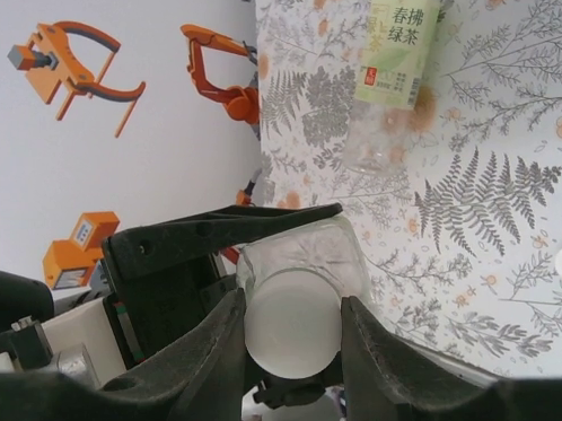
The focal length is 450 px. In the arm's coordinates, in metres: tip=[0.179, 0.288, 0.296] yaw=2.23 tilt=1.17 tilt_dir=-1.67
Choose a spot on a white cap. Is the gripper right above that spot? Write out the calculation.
White cap: pixel (293, 327)
Spot straight below the gripper: right of the image
Gap right in the image ≈ 0.010 m (measured parallel to the ground, though from here the point appears left of the landing spot)
Gap up in the image ≈ -0.005 m
Image right, in the arm's axes = (cos(yaw), sin(yaw)) = (cos(2.23), sin(2.23)) = (-0.612, 0.790)
Image up, in the arm's axes = (-sin(yaw), cos(yaw)) = (-0.790, -0.612)
Move = gap right · image right + gap up · image up = 0.010 · (-0.612, 0.790) + (-0.005) · (-0.790, -0.612) = (-0.002, 0.011) m
Target = tip + move = (0.179, 0.288) + (-0.002, 0.011) = (0.177, 0.299) m
Distance to move = √((-0.002)² + 0.011²) = 0.011 m
Lined up (within 0.02 m)? 0.011 < 0.02, so yes
